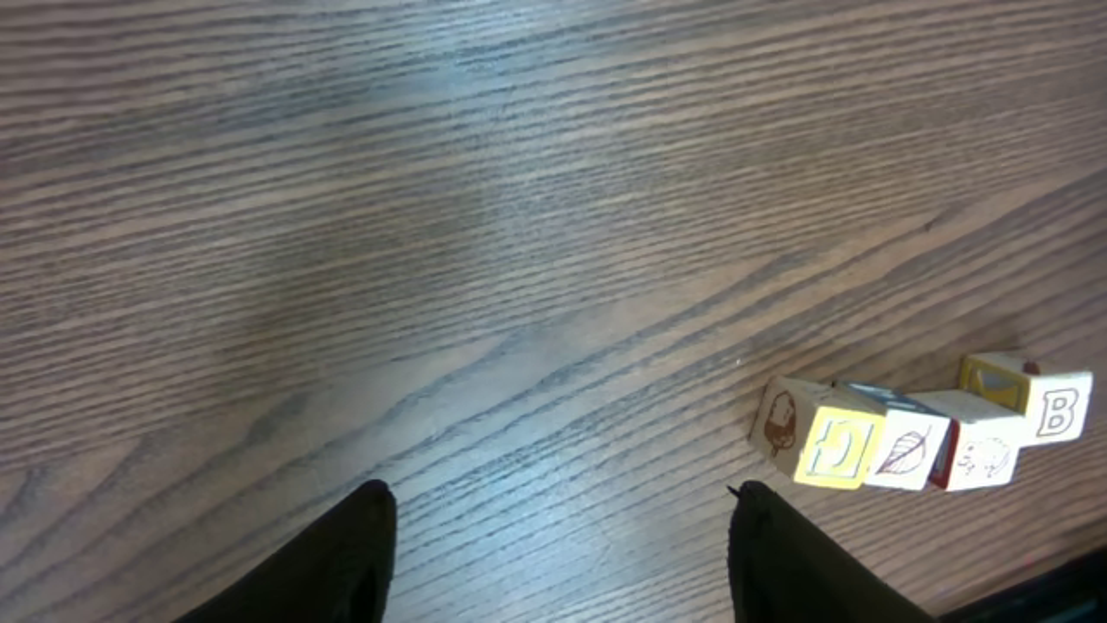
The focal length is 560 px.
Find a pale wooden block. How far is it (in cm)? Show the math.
Pixel: (978, 456)
Edges: (965, 391), (976, 487)
Apparent size = √((976 − 965)² + (487 − 391)²) = 97 px
True size ≈ 3.8 cm
Depth = focal length × true size ÷ apparent size = 560 × 3.8 ÷ 97 = 21.9 cm
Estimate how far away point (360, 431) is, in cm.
19.1
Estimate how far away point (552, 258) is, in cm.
19.1
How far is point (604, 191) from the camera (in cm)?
18.9
